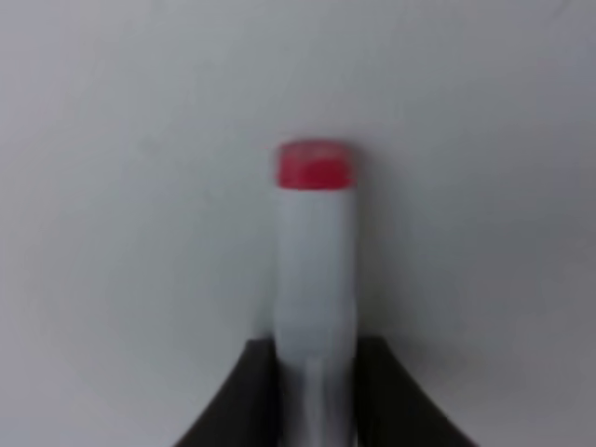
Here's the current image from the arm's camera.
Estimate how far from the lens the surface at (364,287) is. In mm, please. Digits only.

111

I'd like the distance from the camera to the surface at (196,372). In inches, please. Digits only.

4.7

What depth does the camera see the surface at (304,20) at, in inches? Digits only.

3.8

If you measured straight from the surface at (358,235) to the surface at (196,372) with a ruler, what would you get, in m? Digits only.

0.046

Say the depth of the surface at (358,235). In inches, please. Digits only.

4.2

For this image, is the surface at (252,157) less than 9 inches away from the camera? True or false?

true

